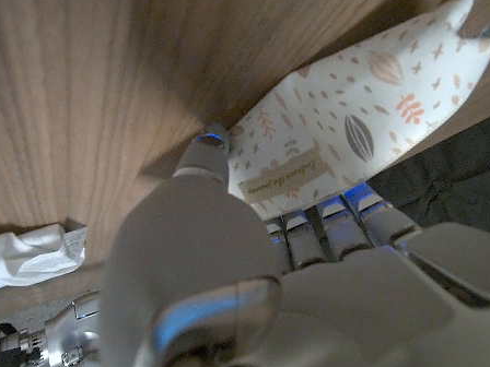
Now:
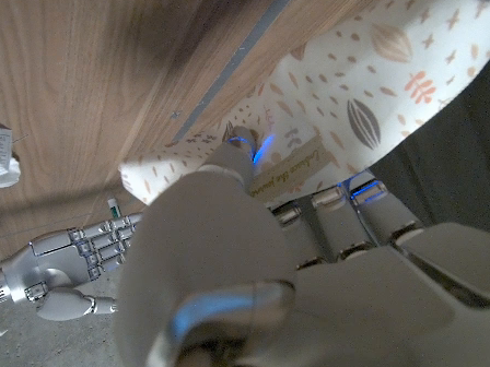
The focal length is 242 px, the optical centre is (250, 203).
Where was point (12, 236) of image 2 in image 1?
[57, 289]
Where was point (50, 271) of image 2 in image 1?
[87, 335]
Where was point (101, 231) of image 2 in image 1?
hidden
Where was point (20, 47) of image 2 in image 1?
[117, 179]
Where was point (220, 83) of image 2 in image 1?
hidden
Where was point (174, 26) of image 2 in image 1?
hidden
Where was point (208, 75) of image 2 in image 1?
hidden
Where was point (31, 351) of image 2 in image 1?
out of view
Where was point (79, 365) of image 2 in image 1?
out of view
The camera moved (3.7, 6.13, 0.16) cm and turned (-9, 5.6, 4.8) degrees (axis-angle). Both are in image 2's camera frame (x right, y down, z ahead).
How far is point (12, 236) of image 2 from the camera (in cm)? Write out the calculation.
Same point in image 1: (57, 289)
Lens distortion: small, but non-square pixels can throw off triangulation
Estimated depth ≈ 49.3 cm
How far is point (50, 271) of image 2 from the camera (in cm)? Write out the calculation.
Same point in image 1: (87, 335)
Lens distortion: small, but non-square pixels can throw off triangulation
Estimated depth ≈ 38.8 cm
